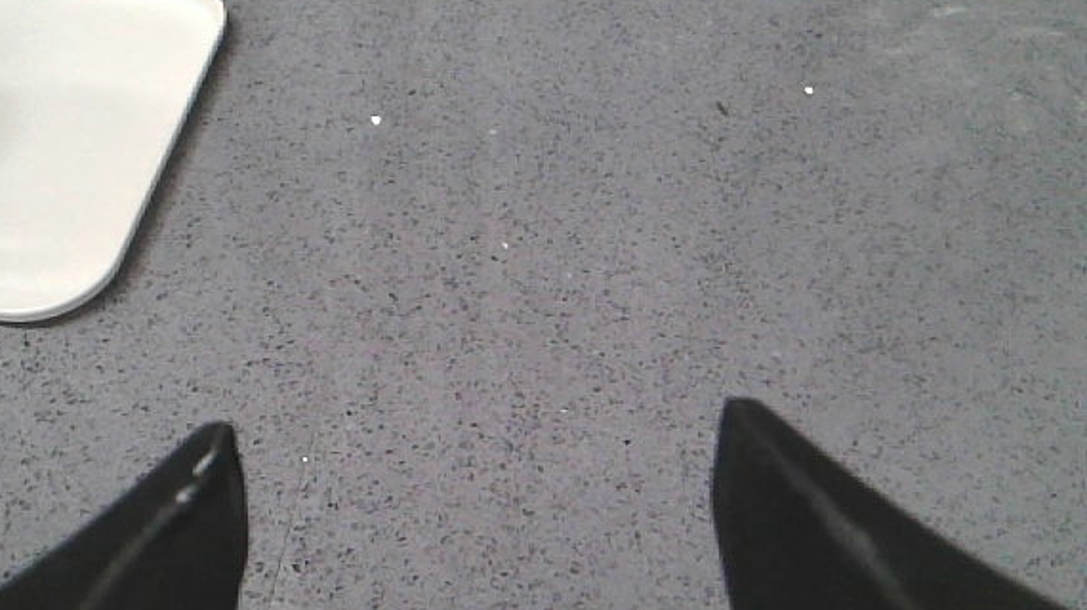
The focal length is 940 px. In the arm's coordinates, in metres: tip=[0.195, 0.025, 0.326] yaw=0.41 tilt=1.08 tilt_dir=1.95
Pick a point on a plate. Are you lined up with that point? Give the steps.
Plate: pixel (39, 113)
Spot straight below the gripper: below the picture
Offset right in the picture ≈ -0.200 m
Offset up in the picture ≈ 0.285 m
Picture right, in the arm's axes = (cos(yaw), sin(yaw)) = (cos(0.41), sin(0.41)) = (0.917, 0.399)
Picture up, in the arm's axes = (-sin(yaw), cos(yaw)) = (-0.399, 0.917)
Move = offset right * picture right + offset up * picture up = -0.200 * (0.917, 0.399) + 0.285 * (-0.399, 0.917) = (-0.297, 0.182) m
Target = tip + move = (0.195, 0.025) + (-0.297, 0.182) = (-0.102, 0.207) m
Distance to move = sqrt((-0.297)^2 + 0.182^2) = 0.348 m
Lined up (within 0.02 m)? 0.348 >= 0.02, so no
